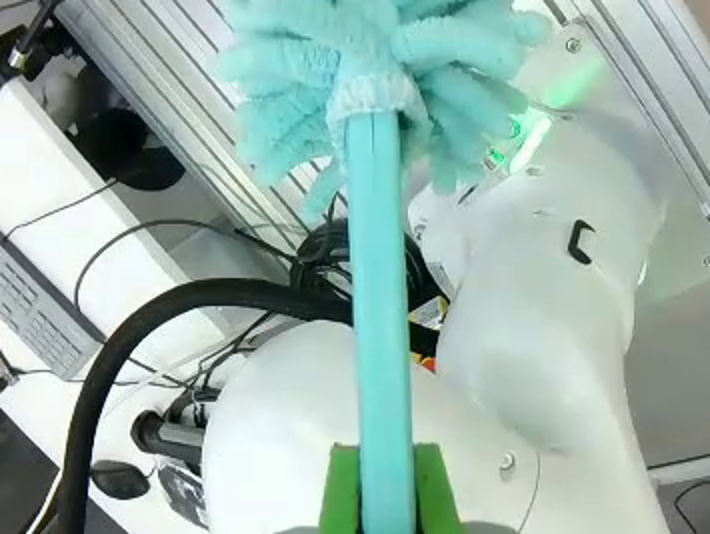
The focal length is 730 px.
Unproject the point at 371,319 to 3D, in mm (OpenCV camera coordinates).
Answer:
(3, 9, 122)

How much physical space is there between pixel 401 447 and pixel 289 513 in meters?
0.168

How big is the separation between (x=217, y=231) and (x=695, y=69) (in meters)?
0.464

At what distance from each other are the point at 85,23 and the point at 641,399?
1374 millimetres

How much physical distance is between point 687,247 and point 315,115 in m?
0.500

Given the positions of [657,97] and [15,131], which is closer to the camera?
[657,97]

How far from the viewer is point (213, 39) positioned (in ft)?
1.985

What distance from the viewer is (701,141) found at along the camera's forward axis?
0.498 m

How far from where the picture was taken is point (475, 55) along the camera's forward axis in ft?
0.417

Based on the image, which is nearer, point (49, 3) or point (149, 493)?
point (49, 3)

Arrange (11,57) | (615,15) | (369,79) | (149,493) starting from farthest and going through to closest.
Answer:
1. (149,493)
2. (11,57)
3. (615,15)
4. (369,79)

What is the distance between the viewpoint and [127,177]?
0.687 metres

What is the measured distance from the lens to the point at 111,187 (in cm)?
66.0

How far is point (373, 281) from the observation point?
12.3 cm

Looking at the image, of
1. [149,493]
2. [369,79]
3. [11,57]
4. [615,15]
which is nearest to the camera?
[369,79]

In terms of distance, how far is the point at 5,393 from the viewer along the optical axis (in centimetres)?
100.1

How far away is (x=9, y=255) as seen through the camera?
0.758 metres

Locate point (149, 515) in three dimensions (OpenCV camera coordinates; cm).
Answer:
(-30.8, 37.2, 102.5)

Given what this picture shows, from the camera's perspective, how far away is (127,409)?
2.923ft

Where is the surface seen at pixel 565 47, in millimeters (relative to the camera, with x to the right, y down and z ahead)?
(157, -164, 514)

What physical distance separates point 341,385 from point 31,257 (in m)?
0.592

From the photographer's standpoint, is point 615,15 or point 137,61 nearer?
point 615,15
